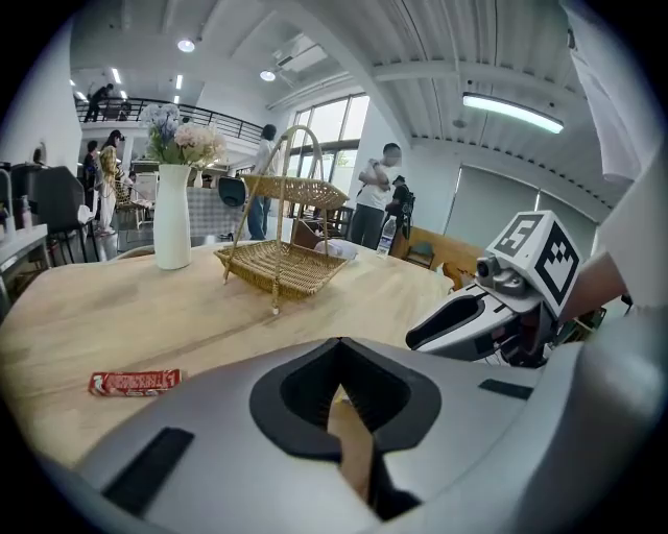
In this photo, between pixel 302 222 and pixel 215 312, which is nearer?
pixel 215 312

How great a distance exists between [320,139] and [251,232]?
12.920 feet

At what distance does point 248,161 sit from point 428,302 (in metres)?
6.39

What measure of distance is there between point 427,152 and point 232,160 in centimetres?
595.8

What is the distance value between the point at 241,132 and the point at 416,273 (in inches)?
241.19

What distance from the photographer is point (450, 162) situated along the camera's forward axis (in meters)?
2.31

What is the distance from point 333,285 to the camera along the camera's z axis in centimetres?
39.9

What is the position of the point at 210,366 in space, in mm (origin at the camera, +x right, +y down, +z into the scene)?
(-140, 116, 131)

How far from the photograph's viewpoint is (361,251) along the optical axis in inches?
33.14

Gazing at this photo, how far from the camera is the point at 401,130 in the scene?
211.7 cm

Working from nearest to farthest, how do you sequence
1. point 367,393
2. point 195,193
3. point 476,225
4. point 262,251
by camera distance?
point 367,393
point 262,251
point 195,193
point 476,225

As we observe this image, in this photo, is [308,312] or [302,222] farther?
[302,222]

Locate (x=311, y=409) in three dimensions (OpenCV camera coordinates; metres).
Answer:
(-0.013, 0.082, 0.069)

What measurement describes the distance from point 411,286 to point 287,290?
0.42 m

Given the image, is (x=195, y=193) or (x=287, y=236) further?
(x=287, y=236)

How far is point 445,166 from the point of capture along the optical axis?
239.0 centimetres

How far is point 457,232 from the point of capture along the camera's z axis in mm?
2635

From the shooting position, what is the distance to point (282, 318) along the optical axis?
0.24 m

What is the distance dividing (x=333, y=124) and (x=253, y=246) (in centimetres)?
501.2

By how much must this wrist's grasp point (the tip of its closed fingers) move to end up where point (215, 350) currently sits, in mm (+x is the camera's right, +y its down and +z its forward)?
(-155, 54, 41)

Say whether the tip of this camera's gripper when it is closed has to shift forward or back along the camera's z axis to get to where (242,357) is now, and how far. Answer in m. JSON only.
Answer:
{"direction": "forward", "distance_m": 0.048}

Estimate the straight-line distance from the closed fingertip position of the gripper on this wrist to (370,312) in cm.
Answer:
22.0

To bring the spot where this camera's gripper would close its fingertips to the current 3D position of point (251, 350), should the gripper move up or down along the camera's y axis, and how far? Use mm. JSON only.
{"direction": "down", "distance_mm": 57}

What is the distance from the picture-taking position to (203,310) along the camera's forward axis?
0.670ft

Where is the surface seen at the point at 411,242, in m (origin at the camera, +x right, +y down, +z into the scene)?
(1.498, -0.415, 2.882)

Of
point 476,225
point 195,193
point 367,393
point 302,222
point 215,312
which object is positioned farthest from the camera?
point 476,225

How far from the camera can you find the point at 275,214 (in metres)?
4.74
